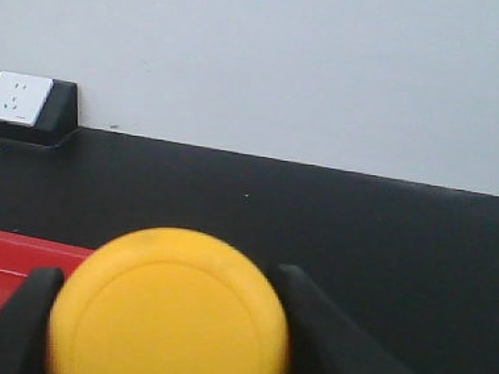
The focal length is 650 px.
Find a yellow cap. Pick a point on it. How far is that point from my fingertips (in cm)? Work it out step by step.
Where the fingertips would meet: at (162, 315), depth ≈ 12.0 cm
Yellow cap: at (169, 332), depth ≈ 9.3 cm
Forward = object depth − fingertip depth = 9.3 − 12.0 = -2.7 cm
Right of the fingertips ≈ 0.1 cm
Down from the fingertips ≈ -0.4 cm
Straight-line distance = √(forward² + right² + down²) = √((-2.7)² + 0.1² + (-0.4)²) = 2.7 cm
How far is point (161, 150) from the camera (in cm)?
91.8
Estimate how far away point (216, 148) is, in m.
0.938
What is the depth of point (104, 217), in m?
0.739
